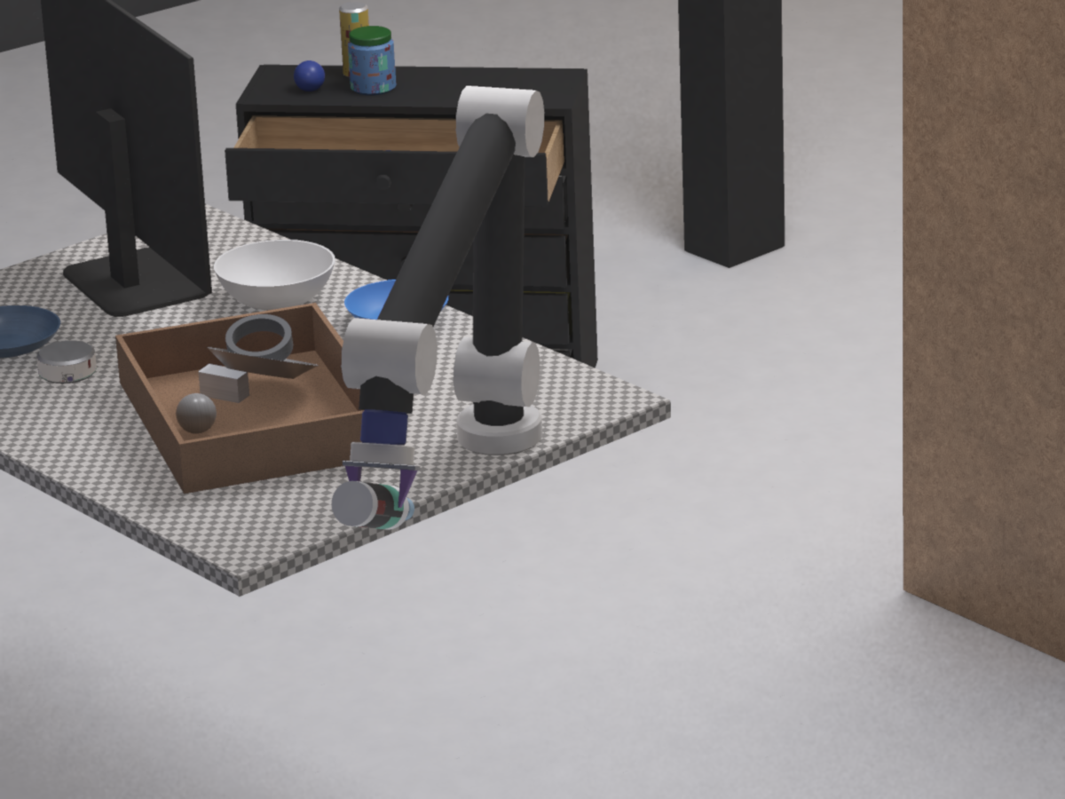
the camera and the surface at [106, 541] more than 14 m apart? no
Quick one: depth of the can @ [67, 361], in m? 5.7
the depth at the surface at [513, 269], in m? 5.3
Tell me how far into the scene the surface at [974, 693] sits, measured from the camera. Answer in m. 6.2
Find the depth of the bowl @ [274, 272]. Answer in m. 6.0
